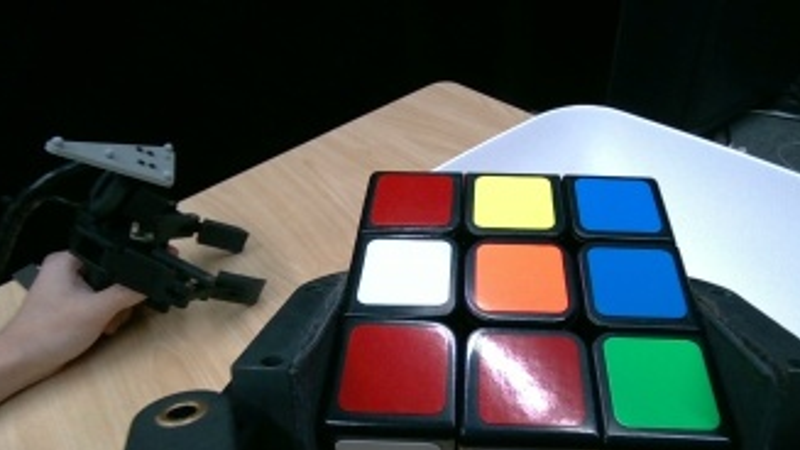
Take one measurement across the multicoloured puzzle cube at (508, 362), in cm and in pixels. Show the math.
Physical size ≈ 5.6 cm
Endpoints: (342, 359), (714, 366)
Apparent size = √((714 - 342)² + (366 - 359)²) = 372 px
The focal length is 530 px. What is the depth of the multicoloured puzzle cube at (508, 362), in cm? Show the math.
Depth = focal length · physical size / apparent size = 530 · 5.6 / 372 = 8.0 cm
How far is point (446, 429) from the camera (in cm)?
7.3
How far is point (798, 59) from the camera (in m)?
1.76
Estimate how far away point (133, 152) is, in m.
0.37
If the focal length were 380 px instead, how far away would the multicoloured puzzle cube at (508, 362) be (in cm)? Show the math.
Depth = focal length · physical size / apparent size = 380 · 5.6 / 372 = 5.7 cm
